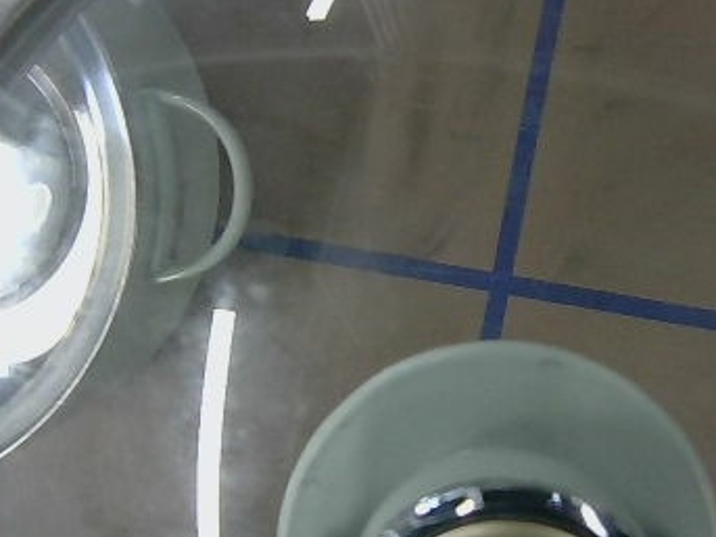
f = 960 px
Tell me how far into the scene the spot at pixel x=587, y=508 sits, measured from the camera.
133 millimetres.
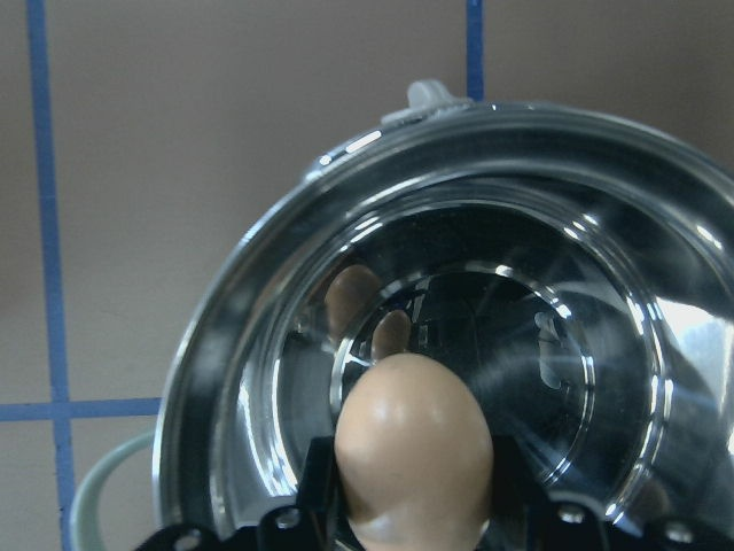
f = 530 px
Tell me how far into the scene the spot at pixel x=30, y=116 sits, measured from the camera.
310 millimetres.
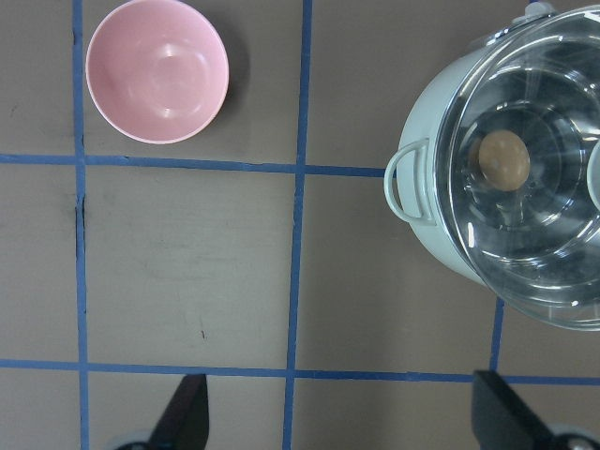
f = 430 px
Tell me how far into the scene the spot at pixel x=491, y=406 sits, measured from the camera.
131 millimetres.
